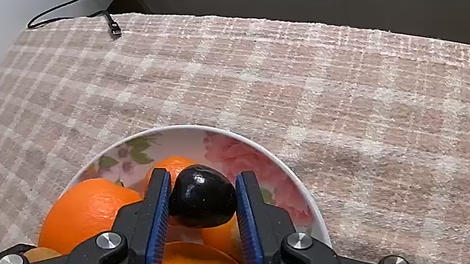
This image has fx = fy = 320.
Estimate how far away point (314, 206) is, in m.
0.13
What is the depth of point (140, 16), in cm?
33.0
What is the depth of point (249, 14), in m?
0.62
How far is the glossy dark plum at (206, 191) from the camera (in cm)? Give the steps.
Real size ≈ 2.3 cm
Opposite edges: (194, 227), (214, 169)
Size in the image = √((214 - 194)² + (227 - 169)²) = 61 px
Distance from the camera = focal length × real size / size in the image = 320 × 2.3 / 61 = 12.1 cm
